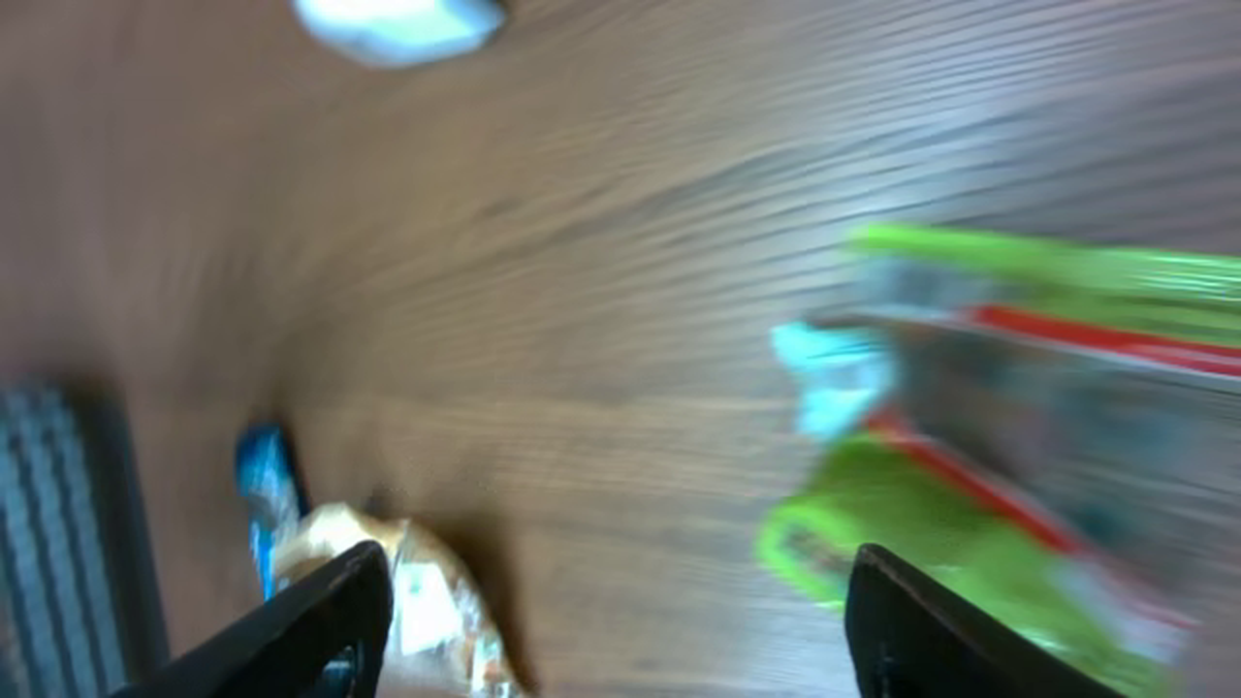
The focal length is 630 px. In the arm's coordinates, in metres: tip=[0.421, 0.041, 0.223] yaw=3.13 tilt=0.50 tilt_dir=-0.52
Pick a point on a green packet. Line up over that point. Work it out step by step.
Green packet: at (1156, 291)
Where the gripper would land: (825, 336)
Error right in the picture ≈ 0.122 m
Error up in the picture ≈ 0.027 m
Picture right, in the arm's axes = (cos(yaw), sin(yaw)) = (cos(3.13), sin(3.13)) = (-1.000, 0.012)
Picture up, in the arm's axes = (-sin(yaw), cos(yaw)) = (-0.012, -1.000)
Move = error right × picture right + error up × picture up = 0.122 × (-1.000, 0.012) + 0.027 × (-0.012, -1.000) = (-0.122, -0.026) m
Target = tip + move = (0.421, 0.041) + (-0.122, -0.026) = (0.299, 0.015) m
Length of the move = √((-0.122)² + (-0.026)²) = 0.125 m
Lined up already (within 0.02 m)? 0.125 ≥ 0.02, so no
